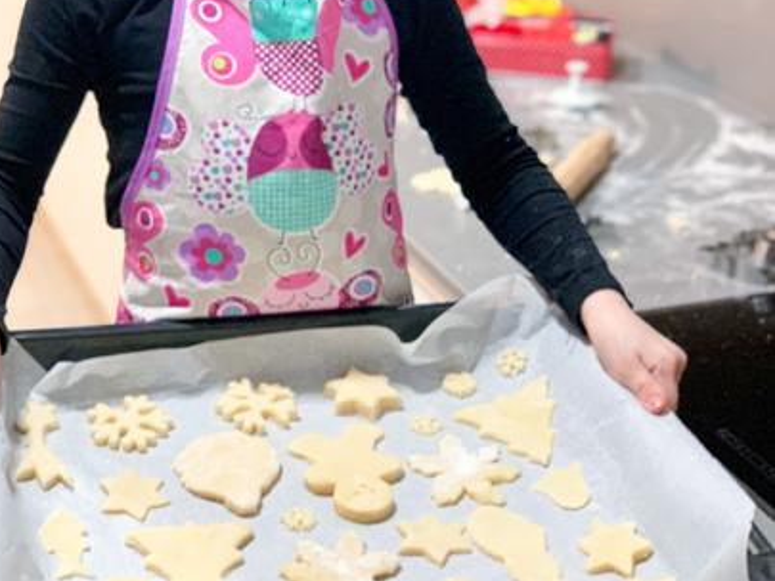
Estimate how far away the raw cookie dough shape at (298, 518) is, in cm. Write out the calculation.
Edge pixels: (280, 520), (316, 520)
True size ~ 2.2 cm
Size in the image = 316 - 280 = 36 px
Focal length ~ 1590 px
Depth = focal length * true size / size in the image = 1590 * 2.2 / 36 = 97.2 cm
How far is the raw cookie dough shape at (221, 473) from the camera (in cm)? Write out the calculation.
Edge pixels: (186, 447), (272, 488)
True size ~ 6.0 cm
Size in the image = sqrt((272 - 186)**2 + (488 - 447)**2) = 95 px
Depth = focal length * true size / size in the image = 1590 * 6.0 / 95 = 100.4 cm
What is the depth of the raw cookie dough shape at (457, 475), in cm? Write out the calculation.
Edge pixels: (412, 469), (517, 469)
True size ~ 6.7 cm
Size in the image = 517 - 412 = 105 px
Depth = focal length * true size / size in the image = 1590 * 6.7 / 105 = 101.5 cm
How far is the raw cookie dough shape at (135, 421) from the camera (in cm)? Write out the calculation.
Edge pixels: (88, 424), (172, 424)
True size ~ 5.4 cm
Size in the image = 172 - 88 = 84 px
Depth = focal length * true size / size in the image = 1590 * 5.4 / 84 = 102.2 cm
